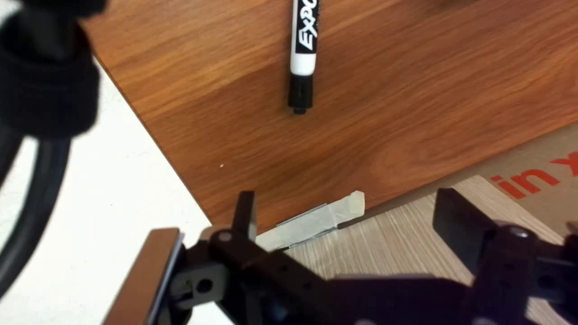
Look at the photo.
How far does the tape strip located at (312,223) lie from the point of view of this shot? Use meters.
About 0.287 metres.

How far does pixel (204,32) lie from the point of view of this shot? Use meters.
About 0.217 metres.

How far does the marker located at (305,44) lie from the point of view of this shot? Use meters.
About 0.211 metres.

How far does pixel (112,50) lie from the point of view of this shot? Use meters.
About 0.217 metres.

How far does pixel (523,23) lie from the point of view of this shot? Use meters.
About 0.232 metres.

